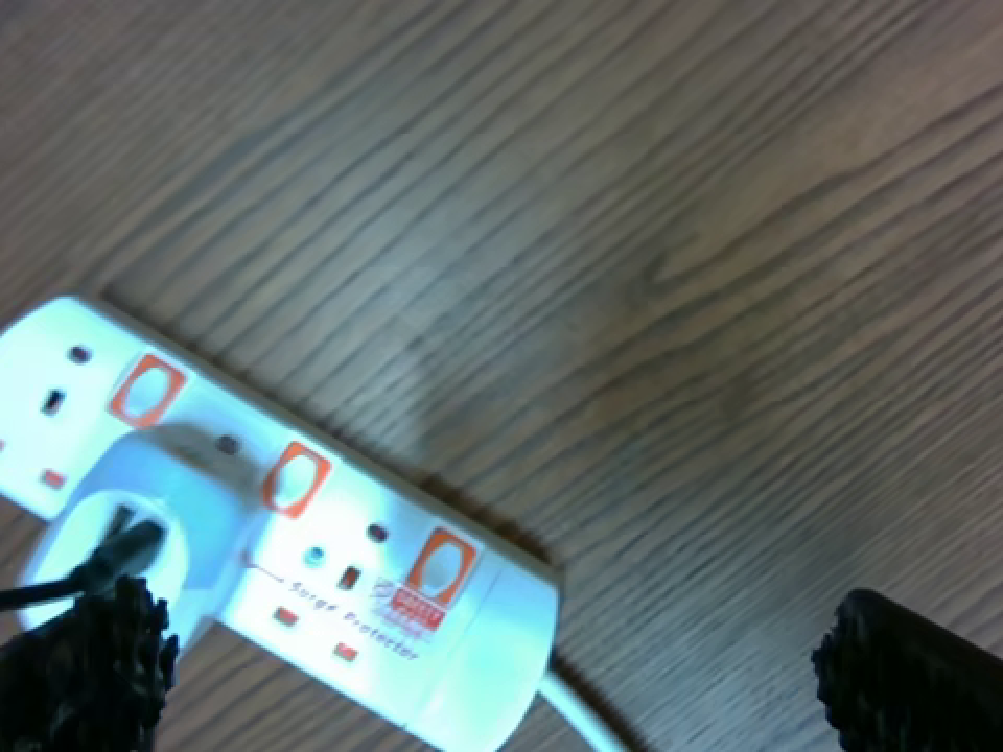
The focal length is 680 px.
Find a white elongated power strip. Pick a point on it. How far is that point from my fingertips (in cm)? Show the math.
Where the fingertips would meet: at (506, 622), depth ≈ 9.5 cm
White elongated power strip: at (358, 577), depth ≈ 21.3 cm
Forward = object depth - fingertip depth = 21.3 - 9.5 = 11.8 cm
Right of the fingertips ≈ -4.7 cm
Down from the fingertips ≈ 2.9 cm
Total distance = √(forward² + right² + down²) = √(11.8² + (-4.7)² + 2.9²) = 13.0 cm
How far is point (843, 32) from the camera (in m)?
0.22
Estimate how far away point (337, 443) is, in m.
0.23
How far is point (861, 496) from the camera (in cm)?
23.6
